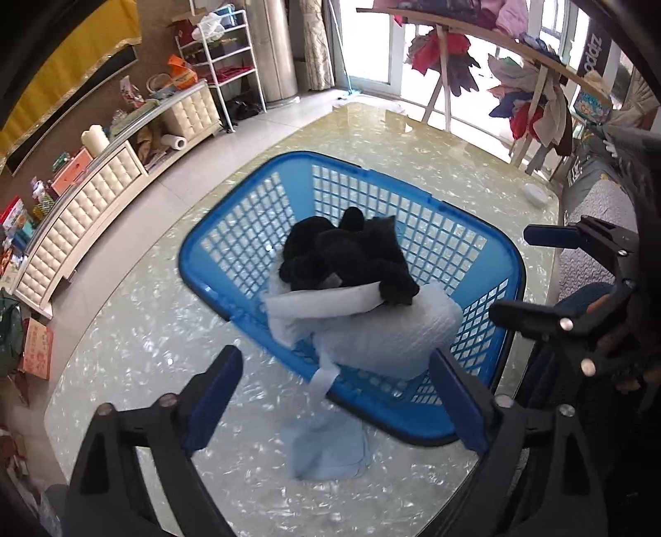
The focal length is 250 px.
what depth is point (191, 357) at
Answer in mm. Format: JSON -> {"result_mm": 274}
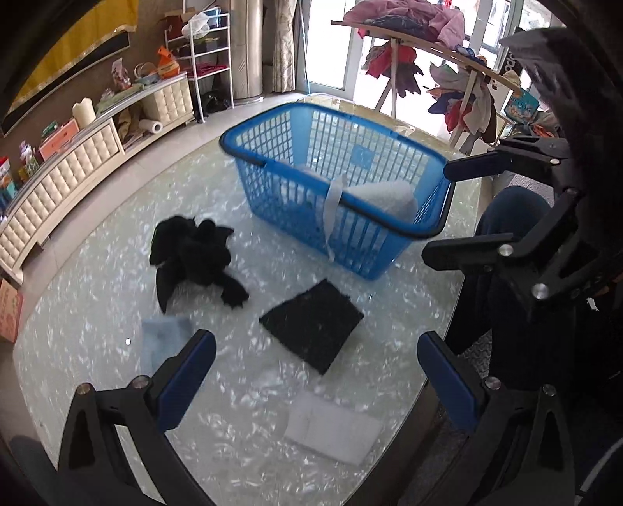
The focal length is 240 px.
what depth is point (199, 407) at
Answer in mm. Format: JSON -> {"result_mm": 200}
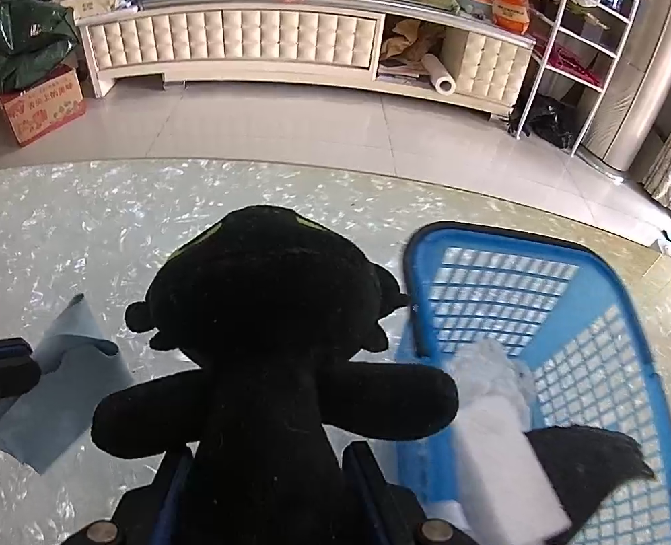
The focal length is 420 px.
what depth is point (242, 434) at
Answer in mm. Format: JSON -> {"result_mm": 81}
